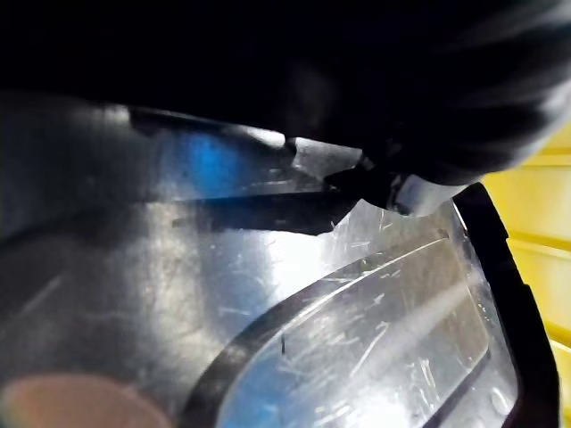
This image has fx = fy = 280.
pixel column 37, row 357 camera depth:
7.1 cm
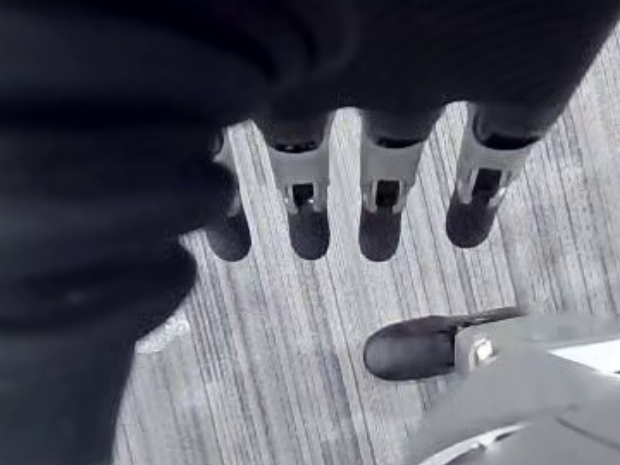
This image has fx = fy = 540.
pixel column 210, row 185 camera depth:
7.2 cm
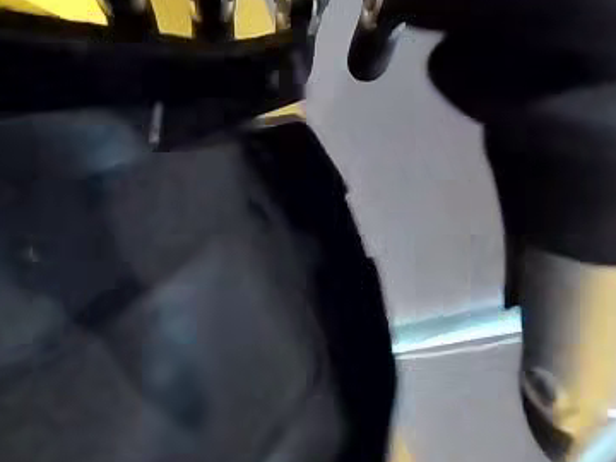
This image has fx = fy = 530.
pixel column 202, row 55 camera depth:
11.2 cm
